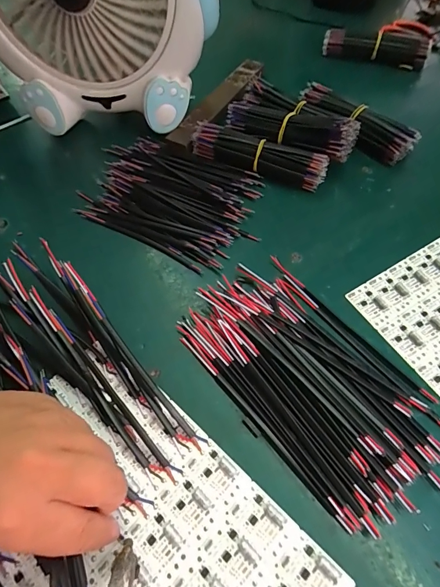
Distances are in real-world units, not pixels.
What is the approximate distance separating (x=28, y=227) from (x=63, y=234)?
0.038 meters

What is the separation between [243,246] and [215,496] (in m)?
0.210

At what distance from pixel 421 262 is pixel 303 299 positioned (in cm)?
12.0

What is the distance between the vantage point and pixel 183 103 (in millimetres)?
396

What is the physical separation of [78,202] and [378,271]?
31.0 cm

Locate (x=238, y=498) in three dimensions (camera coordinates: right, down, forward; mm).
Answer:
(12, 135, 231)

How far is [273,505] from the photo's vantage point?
229mm

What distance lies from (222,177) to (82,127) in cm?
20.5

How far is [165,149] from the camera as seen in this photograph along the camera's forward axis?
407mm

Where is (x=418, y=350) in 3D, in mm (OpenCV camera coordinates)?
(160, 46, 283)

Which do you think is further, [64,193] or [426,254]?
[64,193]

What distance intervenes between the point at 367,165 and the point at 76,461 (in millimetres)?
398

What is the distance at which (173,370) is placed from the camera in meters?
0.281

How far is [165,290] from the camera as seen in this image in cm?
31.8

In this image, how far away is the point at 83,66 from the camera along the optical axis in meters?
0.409

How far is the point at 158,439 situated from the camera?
0.251 meters

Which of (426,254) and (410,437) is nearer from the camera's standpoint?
(410,437)

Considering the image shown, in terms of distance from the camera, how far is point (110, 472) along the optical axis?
0.188 metres

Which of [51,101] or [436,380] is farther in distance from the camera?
[51,101]

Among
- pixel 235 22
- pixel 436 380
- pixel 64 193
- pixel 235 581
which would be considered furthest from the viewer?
pixel 235 22

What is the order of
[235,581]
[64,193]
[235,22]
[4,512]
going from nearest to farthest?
[4,512] → [235,581] → [64,193] → [235,22]

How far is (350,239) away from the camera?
0.347 m

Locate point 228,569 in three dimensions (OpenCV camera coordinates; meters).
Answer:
(0.005, 0.167, 0.212)
